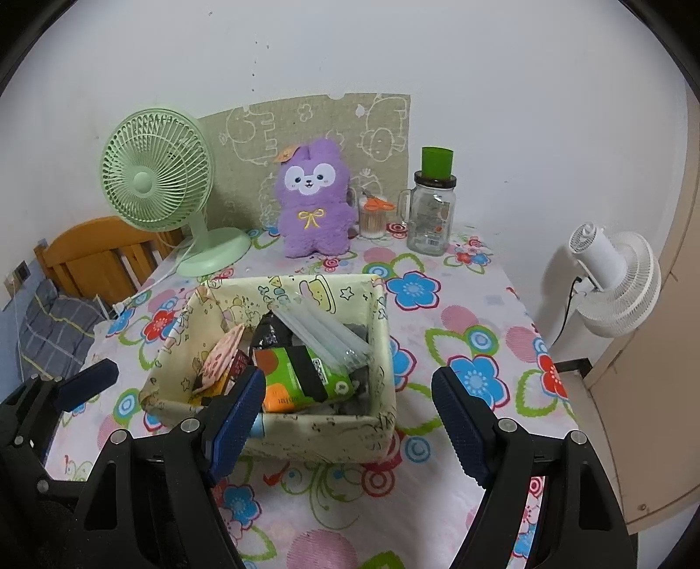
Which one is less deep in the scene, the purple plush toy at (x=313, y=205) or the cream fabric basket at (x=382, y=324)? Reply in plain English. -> Looks like the cream fabric basket.
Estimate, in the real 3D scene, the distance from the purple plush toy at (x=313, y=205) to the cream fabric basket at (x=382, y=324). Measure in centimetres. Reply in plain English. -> roughly 29.8 cm
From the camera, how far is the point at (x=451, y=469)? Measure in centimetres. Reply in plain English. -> Roughly 19.8 cm from the viewpoint.
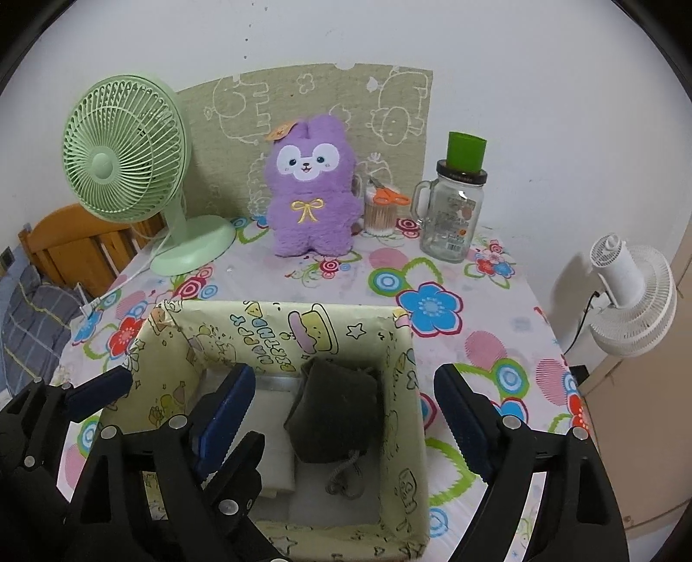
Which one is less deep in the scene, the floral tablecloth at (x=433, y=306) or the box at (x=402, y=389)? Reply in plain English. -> Looks like the box.
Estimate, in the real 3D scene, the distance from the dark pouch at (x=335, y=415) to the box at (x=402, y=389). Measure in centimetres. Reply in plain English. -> roughly 5.0 cm
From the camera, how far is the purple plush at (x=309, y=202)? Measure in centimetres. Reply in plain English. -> Roughly 34.3 cm from the viewpoint.
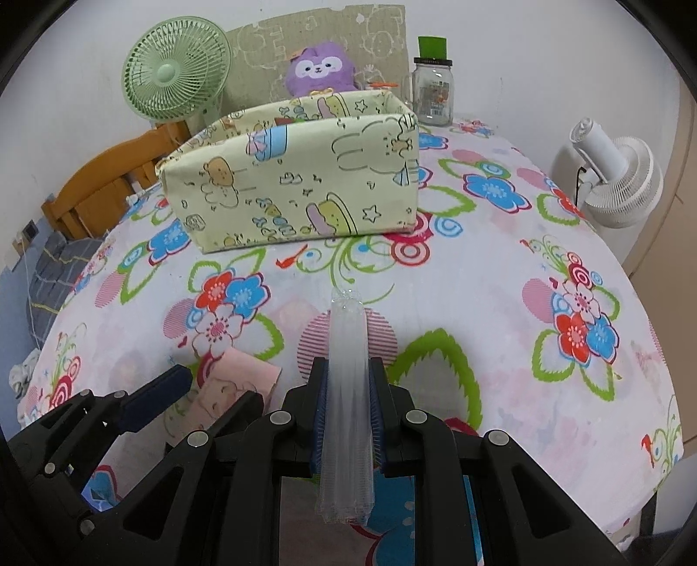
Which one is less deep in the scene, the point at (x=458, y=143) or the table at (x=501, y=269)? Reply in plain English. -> Looks like the table at (x=501, y=269).
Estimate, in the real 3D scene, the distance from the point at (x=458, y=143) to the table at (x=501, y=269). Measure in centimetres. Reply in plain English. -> roughly 28.6 cm
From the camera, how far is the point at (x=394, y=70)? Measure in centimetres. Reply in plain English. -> Roughly 42.4 cm from the viewpoint.
